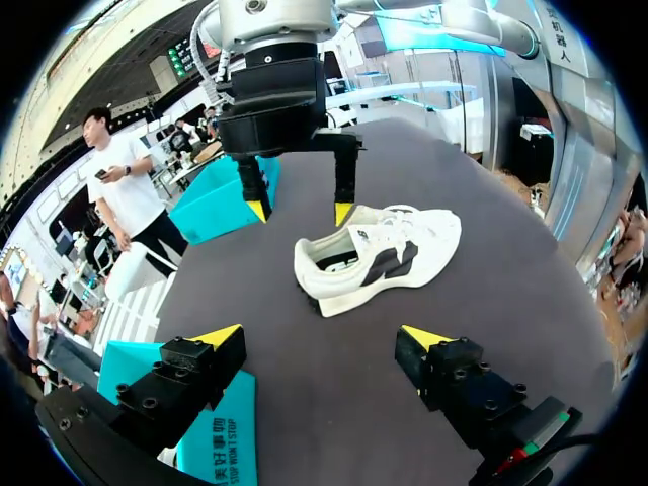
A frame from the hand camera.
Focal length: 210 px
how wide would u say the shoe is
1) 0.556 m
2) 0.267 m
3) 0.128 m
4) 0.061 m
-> 3)
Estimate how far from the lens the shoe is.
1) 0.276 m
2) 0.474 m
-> 1)
